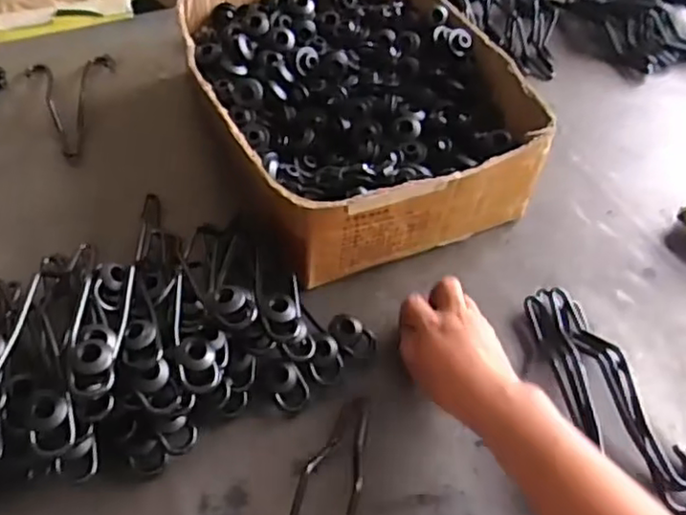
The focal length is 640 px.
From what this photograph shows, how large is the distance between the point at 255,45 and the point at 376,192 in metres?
0.273

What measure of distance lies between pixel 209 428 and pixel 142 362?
0.103 m

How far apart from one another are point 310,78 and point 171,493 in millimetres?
461

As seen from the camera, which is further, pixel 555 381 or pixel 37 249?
pixel 37 249

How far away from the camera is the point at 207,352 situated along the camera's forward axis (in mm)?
536

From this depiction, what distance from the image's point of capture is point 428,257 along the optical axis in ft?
2.380

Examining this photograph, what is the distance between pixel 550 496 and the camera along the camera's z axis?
1.553 ft

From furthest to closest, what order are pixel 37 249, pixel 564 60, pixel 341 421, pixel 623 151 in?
pixel 564 60 > pixel 623 151 > pixel 37 249 > pixel 341 421

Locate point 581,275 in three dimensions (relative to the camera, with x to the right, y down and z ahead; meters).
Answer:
(0.255, 0.018, 0.726)

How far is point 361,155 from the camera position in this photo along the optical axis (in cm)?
69.8

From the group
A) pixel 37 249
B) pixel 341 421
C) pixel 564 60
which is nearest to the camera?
pixel 341 421

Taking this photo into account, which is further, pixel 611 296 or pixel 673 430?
pixel 611 296

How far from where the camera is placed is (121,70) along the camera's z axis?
871 mm

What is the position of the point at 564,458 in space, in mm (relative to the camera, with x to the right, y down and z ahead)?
(152, 138, 470)

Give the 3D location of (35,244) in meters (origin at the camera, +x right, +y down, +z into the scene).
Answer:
(-0.345, -0.014, 0.695)

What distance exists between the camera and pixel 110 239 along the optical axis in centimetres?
72.6

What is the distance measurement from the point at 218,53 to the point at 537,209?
0.420 m

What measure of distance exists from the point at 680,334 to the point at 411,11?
1.592 feet

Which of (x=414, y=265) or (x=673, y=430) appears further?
(x=414, y=265)

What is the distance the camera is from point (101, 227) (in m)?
0.730

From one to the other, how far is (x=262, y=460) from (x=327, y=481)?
0.059 meters

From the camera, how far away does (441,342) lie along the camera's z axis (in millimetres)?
578

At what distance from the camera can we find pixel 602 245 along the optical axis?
2.473ft
